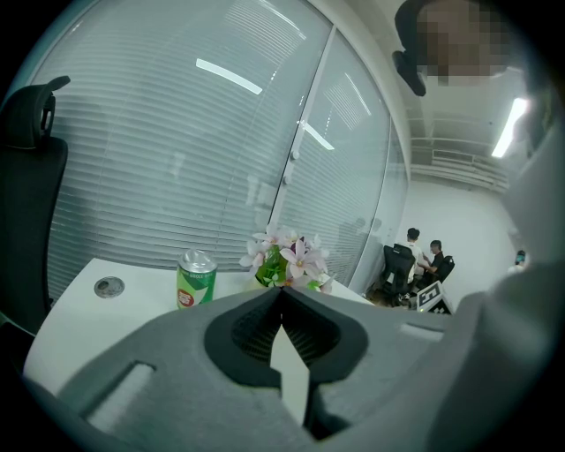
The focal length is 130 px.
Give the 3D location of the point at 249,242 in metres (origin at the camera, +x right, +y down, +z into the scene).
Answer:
(-0.065, 0.034, 0.242)

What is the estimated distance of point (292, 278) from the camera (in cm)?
19.8

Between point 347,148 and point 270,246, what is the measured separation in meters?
0.724

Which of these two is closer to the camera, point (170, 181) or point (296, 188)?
point (170, 181)

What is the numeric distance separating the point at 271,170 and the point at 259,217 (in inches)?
6.51

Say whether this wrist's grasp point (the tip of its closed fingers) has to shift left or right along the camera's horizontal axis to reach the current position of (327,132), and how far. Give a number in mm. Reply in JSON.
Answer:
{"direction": "right", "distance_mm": 195}

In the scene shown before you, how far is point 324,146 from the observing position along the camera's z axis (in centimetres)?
53.8

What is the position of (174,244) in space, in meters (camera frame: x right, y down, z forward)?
(-0.311, 0.056, 0.313)

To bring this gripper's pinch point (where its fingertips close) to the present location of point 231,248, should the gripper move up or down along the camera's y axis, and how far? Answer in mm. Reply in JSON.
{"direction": "down", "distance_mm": 28}

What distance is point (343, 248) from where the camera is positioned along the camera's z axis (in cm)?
90.9

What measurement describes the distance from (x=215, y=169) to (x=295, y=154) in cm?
27.4

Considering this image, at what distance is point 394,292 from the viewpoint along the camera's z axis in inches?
62.05

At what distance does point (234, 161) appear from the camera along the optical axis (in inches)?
14.06

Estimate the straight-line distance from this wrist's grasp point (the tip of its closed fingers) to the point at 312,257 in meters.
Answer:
0.118

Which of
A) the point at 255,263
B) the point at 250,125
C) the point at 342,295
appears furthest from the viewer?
the point at 342,295

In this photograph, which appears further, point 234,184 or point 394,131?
point 394,131

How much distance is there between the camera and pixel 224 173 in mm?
351

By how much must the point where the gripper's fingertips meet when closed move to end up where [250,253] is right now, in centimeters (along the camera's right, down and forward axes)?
(-6.9, 0.0, 12.4)

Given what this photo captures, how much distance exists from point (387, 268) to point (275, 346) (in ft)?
7.534

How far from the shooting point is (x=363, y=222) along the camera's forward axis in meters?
1.022

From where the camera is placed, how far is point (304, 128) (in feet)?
1.462

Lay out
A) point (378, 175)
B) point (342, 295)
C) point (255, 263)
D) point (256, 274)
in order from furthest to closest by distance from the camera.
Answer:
1. point (378, 175)
2. point (342, 295)
3. point (256, 274)
4. point (255, 263)

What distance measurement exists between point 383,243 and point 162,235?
7.968 ft

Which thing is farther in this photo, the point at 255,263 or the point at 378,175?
the point at 378,175

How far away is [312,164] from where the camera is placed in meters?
0.526

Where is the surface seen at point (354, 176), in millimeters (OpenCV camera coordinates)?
(439, -302, 751)

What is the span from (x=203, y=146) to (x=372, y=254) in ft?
6.206
